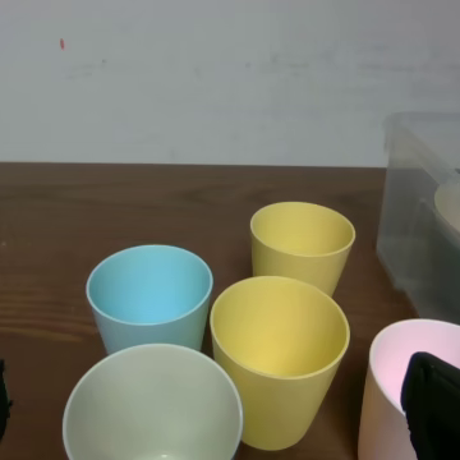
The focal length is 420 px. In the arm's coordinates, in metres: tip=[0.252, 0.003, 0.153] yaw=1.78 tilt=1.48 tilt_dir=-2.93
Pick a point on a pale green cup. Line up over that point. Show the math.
Pale green cup: at (152, 409)
Where the gripper would land: below the picture
Offset right in the picture: about -0.020 m
Offset up in the picture: about 0.074 m
Picture right, in the arm's axes = (cos(yaw), sin(yaw)) = (cos(1.78), sin(1.78)) = (-0.208, 0.978)
Picture up, in the arm's axes = (-sin(yaw), cos(yaw)) = (-0.978, -0.208)
Move = offset right * picture right + offset up * picture up = -0.020 * (-0.208, 0.978) + 0.074 * (-0.978, -0.208) = (-0.068, -0.035) m
Target = tip + move = (0.252, 0.003) + (-0.068, -0.035) = (0.184, -0.032) m
Distance to move = sqrt((-0.068)^2 + (-0.035)^2) = 0.076 m
Lined up already (within 0.02 m)? 0.076 >= 0.02, so no
